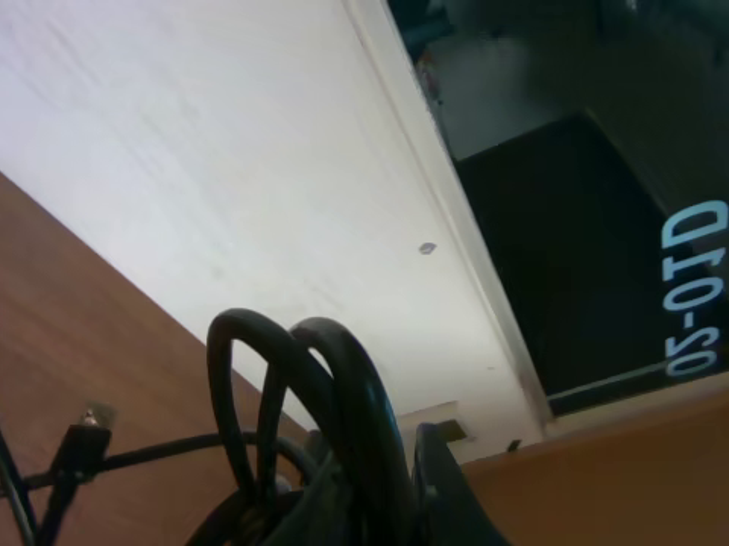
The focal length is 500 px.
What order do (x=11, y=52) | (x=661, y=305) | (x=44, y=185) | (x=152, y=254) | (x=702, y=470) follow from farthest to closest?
(x=702, y=470), (x=661, y=305), (x=152, y=254), (x=44, y=185), (x=11, y=52)

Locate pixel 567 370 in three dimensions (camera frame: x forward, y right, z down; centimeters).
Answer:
(81.7, 34.6, 16.7)

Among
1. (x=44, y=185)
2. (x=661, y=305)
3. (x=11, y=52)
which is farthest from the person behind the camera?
(x=661, y=305)

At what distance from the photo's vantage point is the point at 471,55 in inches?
17.75

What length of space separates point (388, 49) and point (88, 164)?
11.96 inches

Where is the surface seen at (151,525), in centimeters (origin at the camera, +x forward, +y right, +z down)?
(50.7, -21.3, 25.4)

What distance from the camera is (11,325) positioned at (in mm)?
449

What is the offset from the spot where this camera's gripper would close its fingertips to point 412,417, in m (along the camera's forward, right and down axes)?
(0.734, 0.075, 0.211)

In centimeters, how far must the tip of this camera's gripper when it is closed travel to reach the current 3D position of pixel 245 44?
40.3

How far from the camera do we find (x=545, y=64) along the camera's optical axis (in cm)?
45.8

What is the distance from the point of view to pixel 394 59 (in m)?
0.431

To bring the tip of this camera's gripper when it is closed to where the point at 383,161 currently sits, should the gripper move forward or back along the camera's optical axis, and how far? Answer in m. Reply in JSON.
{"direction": "forward", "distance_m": 0.400}

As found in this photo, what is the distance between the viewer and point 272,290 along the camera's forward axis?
24.21 inches

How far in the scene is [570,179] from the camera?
1.804ft

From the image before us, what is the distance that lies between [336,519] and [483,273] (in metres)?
0.589

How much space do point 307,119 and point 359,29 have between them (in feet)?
0.304

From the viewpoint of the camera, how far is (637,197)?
1.864 ft

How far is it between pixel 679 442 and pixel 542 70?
2.289 feet

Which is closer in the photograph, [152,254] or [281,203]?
[281,203]

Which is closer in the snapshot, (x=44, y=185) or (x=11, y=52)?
(x=11, y=52)

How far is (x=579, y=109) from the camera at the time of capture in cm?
49.1

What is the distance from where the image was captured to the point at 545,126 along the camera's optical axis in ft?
1.649

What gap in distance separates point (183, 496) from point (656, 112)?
0.658 meters

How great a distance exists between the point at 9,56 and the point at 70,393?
11.57 inches

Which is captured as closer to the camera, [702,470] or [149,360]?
[149,360]

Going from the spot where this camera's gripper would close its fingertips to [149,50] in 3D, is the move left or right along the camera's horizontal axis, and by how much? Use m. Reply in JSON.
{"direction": "left", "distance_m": 0.182}

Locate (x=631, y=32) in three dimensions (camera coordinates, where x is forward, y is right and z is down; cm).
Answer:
(43.8, 24.8, -22.4)
